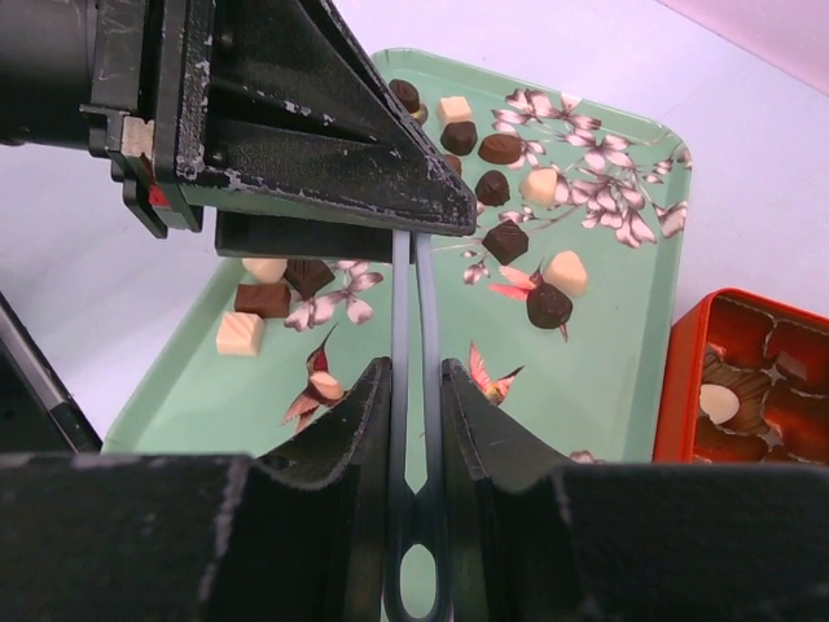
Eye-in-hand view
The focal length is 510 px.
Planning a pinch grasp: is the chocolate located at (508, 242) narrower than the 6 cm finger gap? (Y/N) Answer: Y.
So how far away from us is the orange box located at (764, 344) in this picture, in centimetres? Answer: Approximately 32.4 cm.
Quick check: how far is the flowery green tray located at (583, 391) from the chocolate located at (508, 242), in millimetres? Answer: Approximately 119 mm.
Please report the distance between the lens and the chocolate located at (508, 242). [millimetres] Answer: Approximately 375 mm.
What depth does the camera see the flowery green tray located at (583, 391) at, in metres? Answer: Approximately 0.339 m.
